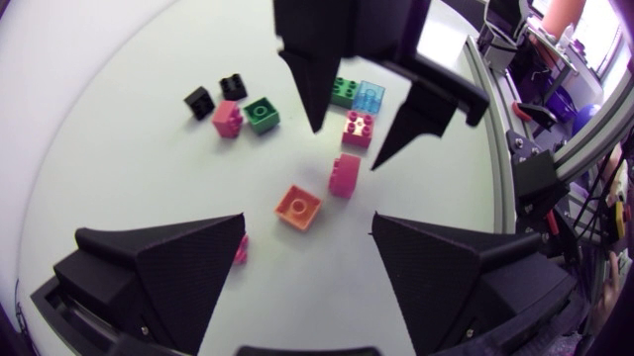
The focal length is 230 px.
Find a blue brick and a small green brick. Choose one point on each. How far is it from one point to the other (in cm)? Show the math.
Blue brick: pixel (369, 98), depth ≈ 25.0 cm
Small green brick: pixel (263, 115), depth ≈ 24.2 cm
Difference across the image ≈ 12.3 cm
Depth difference = 25.0 - 24.2 = 0.8 cm
Straight-line distance = sqrt(difference across the image^2 + depth difference^2) = sqrt(12.3^2 + 0.8^2) = 12.3 cm
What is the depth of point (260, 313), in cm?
16.5
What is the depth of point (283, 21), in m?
0.084
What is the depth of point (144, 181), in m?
0.229
